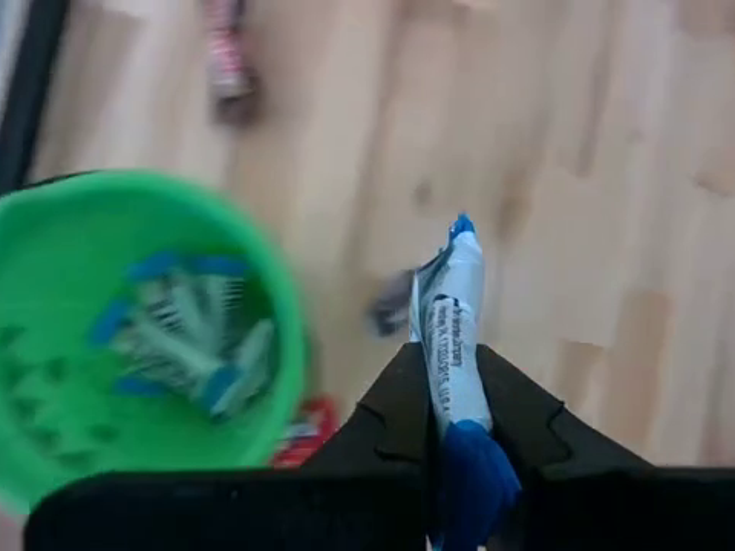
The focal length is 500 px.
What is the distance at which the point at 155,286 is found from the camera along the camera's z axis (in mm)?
331

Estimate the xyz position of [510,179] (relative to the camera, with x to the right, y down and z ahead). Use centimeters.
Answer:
(11.0, -7.4, 37.5)

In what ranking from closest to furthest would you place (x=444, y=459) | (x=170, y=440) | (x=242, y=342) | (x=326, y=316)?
1. (x=444, y=459)
2. (x=170, y=440)
3. (x=242, y=342)
4. (x=326, y=316)

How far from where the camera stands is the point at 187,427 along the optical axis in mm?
327

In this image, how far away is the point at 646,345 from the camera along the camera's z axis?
0.37 m

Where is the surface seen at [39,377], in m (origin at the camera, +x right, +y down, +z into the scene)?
(-0.178, 0.055, 0.279)

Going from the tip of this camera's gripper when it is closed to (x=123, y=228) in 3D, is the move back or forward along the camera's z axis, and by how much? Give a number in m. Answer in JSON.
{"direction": "forward", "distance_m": 0.174}

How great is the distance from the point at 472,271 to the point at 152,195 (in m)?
0.19

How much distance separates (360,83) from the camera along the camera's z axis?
14.78 inches

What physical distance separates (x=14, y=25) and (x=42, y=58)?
0.094 feet

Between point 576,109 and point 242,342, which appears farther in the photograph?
point 576,109

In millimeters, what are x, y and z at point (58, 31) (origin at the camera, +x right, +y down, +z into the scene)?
(-218, -173, 366)

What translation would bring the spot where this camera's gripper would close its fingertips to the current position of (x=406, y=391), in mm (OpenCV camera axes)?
(-11, -1, -28)

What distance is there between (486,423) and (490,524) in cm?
1.3

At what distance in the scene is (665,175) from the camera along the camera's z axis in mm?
378

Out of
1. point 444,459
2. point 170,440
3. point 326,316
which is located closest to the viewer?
point 444,459

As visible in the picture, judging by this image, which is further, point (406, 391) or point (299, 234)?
point (299, 234)

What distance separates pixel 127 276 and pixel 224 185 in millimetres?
93

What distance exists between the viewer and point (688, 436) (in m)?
0.37

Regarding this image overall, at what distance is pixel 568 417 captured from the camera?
70mm

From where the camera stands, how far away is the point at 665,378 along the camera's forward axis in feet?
1.22

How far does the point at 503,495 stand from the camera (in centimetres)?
6.4

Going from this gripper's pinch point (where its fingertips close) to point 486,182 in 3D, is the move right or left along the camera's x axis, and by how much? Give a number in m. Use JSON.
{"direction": "right", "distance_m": 0.074}

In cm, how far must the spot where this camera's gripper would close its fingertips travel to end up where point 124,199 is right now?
20.3

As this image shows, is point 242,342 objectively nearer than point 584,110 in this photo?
Yes

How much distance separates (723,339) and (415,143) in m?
0.29

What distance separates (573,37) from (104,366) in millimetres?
416
